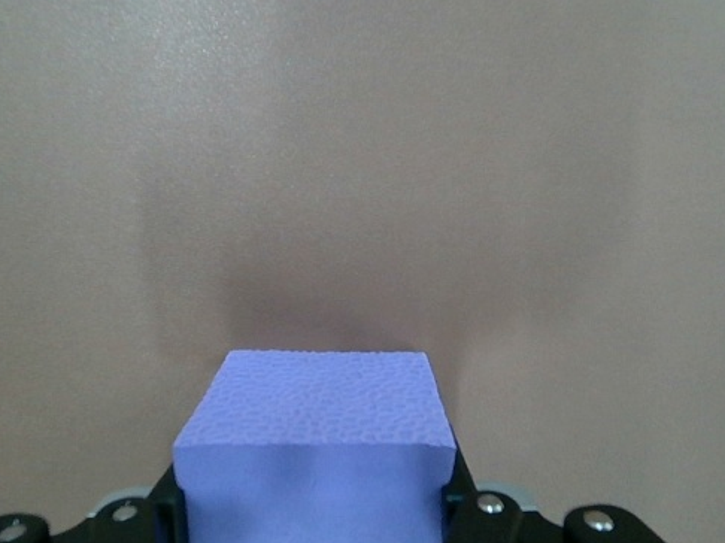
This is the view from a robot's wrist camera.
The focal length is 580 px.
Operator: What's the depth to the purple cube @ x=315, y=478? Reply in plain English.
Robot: The camera is 0.122 meters from the purple cube @ x=315, y=478.
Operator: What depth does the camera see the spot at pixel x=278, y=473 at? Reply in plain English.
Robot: I'd estimate 0.122 meters.
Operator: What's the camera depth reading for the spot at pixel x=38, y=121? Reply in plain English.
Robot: I'd estimate 0.161 meters.
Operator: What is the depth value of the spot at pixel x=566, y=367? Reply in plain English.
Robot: Roughly 0.185 meters from the viewpoint.
